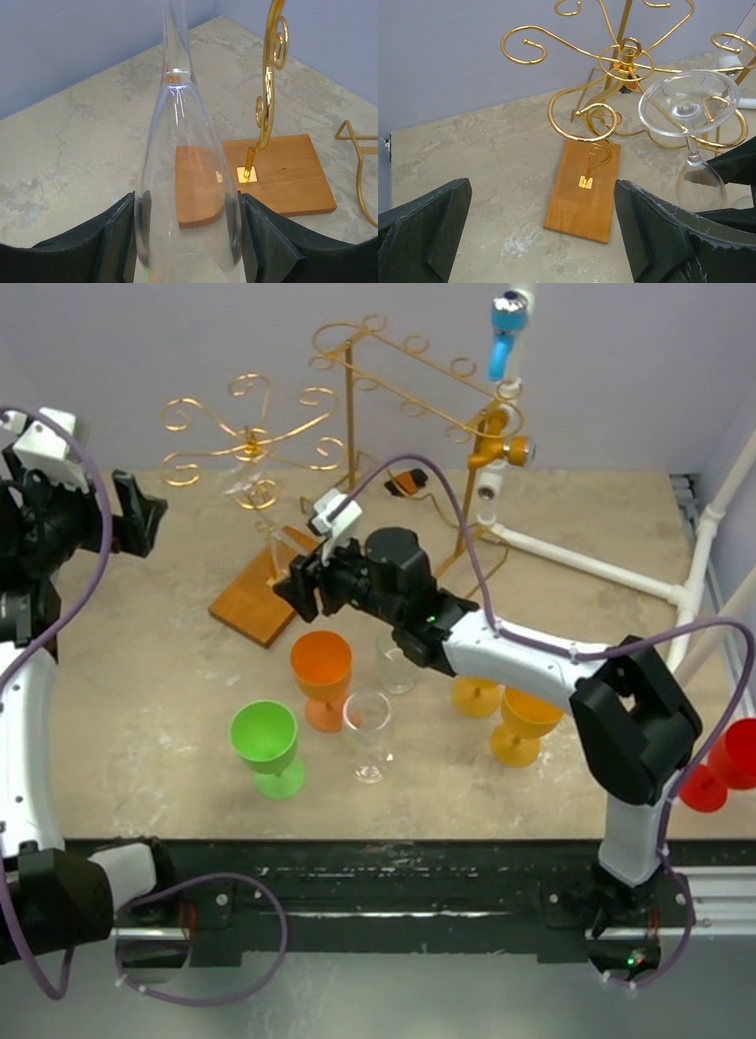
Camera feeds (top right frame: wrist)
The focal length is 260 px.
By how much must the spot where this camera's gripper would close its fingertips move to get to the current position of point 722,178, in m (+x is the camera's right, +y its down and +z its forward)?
(0.202, 0.019, 0.165)

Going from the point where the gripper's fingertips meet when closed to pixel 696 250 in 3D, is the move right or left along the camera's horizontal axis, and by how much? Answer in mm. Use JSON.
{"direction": "right", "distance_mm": 48}

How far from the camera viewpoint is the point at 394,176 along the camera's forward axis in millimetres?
519

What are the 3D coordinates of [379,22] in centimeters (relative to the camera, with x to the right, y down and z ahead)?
(-31.1, -19.7, 40.3)

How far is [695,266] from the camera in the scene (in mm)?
68

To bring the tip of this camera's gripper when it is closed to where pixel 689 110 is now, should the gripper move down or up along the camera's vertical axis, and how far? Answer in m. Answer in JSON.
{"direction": "up", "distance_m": 0.049}

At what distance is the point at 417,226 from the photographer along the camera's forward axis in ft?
0.283

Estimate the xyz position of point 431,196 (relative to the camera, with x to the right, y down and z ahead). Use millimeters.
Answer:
(-58, 24, 106)

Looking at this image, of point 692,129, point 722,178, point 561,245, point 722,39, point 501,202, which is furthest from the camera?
point 722,39

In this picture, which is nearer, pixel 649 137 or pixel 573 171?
pixel 573 171

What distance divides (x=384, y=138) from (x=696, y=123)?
2.151 ft

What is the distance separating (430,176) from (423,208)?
49.5 cm

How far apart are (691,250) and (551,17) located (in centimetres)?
53.2

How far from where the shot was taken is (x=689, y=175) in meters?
0.281

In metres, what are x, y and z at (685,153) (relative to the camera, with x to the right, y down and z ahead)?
(0.267, 0.027, 0.588)

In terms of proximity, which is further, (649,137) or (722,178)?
(649,137)

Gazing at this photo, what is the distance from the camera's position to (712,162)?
0.304 meters

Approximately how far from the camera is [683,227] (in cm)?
7.8

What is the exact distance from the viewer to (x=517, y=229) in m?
0.477

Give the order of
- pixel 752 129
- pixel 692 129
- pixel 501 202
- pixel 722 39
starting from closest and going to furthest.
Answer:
pixel 692 129 → pixel 501 202 → pixel 752 129 → pixel 722 39

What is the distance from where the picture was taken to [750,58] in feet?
2.550

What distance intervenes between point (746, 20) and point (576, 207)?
46.4 centimetres

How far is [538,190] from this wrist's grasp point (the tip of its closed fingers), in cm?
38.4

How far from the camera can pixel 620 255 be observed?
18.24 inches

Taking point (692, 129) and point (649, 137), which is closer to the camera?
point (692, 129)

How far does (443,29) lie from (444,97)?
161 millimetres

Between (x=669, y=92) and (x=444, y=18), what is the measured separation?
415mm
